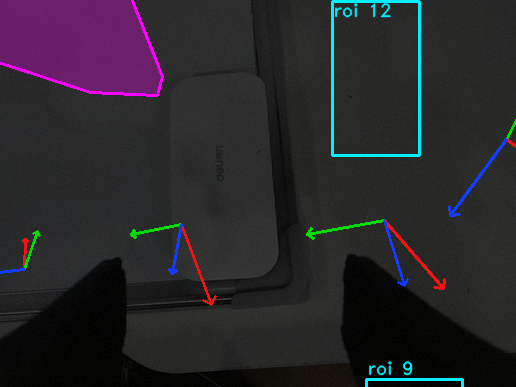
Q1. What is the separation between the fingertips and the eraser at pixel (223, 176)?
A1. 13 cm.

